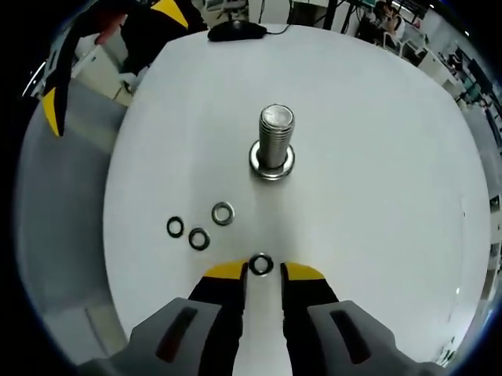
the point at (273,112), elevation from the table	7 cm.
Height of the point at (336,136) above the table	0 cm.
